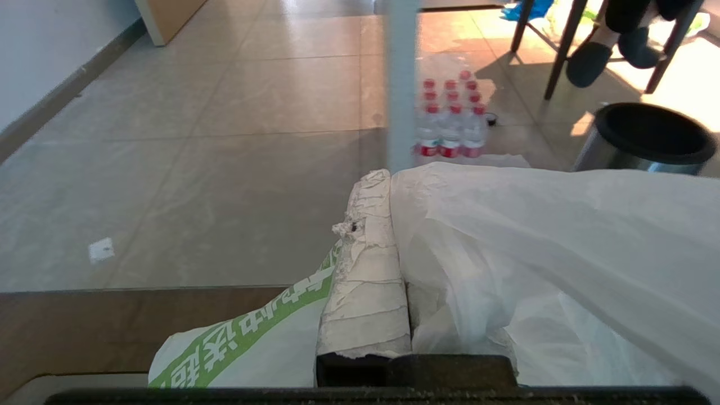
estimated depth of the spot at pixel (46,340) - 0.80 m.
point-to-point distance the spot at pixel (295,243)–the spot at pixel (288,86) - 0.85 m.
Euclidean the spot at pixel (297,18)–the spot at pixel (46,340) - 1.92 m.
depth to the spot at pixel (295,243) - 0.95 m.
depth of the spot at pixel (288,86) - 1.54 m.
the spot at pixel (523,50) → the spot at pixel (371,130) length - 0.95 m.
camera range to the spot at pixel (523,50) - 1.69 m.
